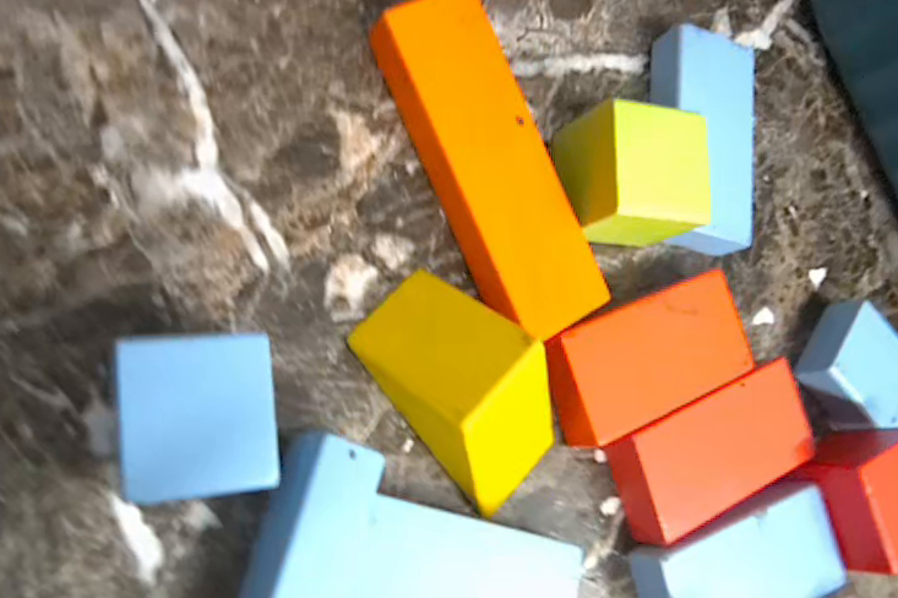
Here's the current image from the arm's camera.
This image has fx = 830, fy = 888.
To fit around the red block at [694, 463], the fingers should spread 1.2 inches.
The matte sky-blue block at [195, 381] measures 1.2 inches across.
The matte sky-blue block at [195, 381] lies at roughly 6.4 inches from the camera.
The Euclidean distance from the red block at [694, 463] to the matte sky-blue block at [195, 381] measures 5.3 inches.
